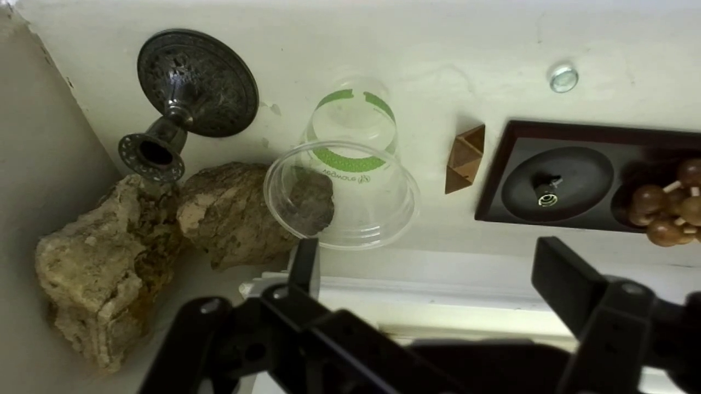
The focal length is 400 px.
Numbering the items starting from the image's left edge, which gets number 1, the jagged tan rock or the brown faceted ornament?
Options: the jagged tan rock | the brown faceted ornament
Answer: the jagged tan rock
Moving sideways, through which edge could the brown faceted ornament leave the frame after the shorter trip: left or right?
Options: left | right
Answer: right
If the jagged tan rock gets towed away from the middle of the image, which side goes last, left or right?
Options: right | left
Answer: right
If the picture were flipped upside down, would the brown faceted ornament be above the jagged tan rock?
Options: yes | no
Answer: no
